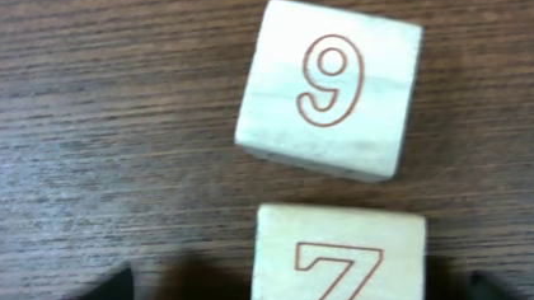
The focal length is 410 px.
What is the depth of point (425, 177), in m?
0.11
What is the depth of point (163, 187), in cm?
10.8
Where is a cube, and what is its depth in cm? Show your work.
Location: (333, 69)
Edges: (250, 74), (408, 106)
Size in the image = √((408 - 250)² + (106 - 74)²) = 161 px
Actual size ≈ 3.1 cm
Depth = focal length · actual size / size in the image = 410 · 3.1 / 161 = 7.9 cm
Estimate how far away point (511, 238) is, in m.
0.10
